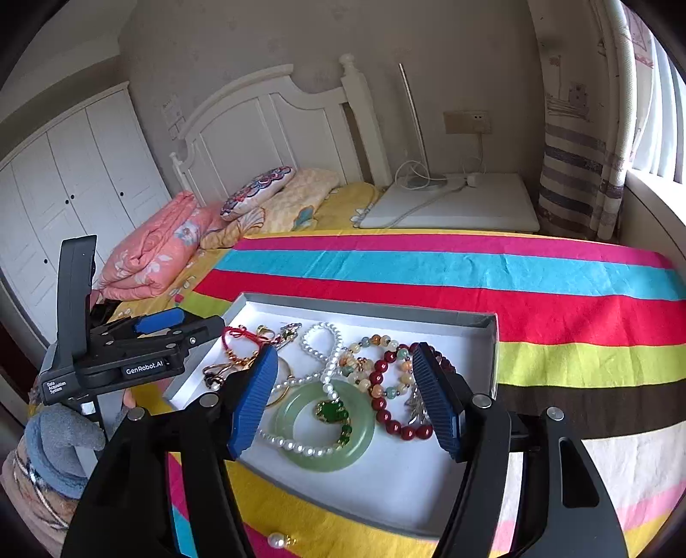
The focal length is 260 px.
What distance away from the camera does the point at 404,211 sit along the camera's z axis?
75.3cm

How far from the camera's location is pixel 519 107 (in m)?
0.62

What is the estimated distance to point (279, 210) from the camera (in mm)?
908

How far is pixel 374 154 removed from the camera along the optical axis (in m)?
0.97

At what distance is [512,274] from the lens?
0.25m

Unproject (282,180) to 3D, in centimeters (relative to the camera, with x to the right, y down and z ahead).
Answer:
(-25.8, -42.6, 100.9)

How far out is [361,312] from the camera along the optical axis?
0.25 m

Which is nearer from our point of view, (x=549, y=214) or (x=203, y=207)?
(x=549, y=214)

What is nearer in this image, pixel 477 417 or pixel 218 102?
pixel 477 417

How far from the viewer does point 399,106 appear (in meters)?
0.82

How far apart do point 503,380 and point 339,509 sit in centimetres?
15.2

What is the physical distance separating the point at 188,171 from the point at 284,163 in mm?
923

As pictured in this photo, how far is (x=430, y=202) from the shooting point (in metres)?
0.76

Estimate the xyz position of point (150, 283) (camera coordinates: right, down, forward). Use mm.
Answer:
(-815, -4, 890)

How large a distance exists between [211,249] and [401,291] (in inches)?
41.33

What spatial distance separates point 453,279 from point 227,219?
1.04m

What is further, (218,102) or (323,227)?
(218,102)

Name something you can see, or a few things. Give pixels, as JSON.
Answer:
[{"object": "white pearl necklace", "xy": [320, 344]}, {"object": "pale green jade ring pendant", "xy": [326, 429]}, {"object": "pastel multicoloured bead bracelet", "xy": [377, 344]}, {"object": "loose pearl earring", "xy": [278, 540]}, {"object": "dark red bead bracelet", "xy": [395, 425]}]
